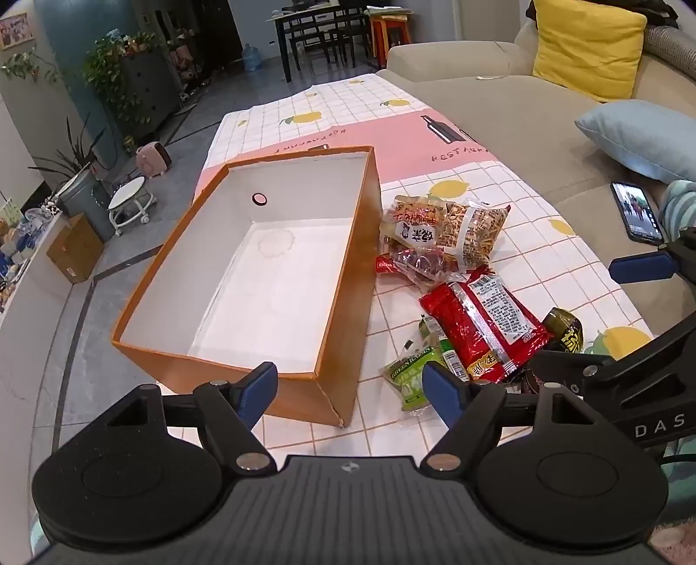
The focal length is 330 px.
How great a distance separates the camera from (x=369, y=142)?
617mm

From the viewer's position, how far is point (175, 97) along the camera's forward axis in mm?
2867

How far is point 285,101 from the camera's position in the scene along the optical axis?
3.081ft

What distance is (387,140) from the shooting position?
611 mm

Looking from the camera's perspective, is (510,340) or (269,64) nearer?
(510,340)

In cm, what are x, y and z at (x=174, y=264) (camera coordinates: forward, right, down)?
(33.2, -19.7, -2.9)

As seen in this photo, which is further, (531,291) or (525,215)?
(525,215)

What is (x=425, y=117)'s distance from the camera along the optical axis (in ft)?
2.169

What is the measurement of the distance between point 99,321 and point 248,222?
1040 millimetres

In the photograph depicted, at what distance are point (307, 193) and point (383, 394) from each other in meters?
0.287

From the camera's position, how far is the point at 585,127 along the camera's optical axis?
1.367ft

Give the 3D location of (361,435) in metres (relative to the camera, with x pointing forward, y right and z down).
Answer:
(0.275, 0.012, 0.133)

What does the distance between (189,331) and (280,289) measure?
12.5cm

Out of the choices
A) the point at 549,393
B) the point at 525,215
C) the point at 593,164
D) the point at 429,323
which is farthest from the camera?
the point at 593,164

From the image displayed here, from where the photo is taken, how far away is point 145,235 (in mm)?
1341

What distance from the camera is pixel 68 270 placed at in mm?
1180

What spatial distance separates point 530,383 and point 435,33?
8.812 ft

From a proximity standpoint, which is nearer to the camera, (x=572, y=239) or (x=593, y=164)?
(x=572, y=239)

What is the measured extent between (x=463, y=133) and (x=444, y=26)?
217.5 cm

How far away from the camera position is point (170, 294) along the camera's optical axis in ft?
1.067

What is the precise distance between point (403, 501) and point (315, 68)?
3.771m

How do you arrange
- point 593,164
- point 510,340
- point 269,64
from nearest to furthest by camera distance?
point 510,340 < point 593,164 < point 269,64

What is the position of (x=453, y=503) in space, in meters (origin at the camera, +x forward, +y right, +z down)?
(0.047, 0.019, 0.038)
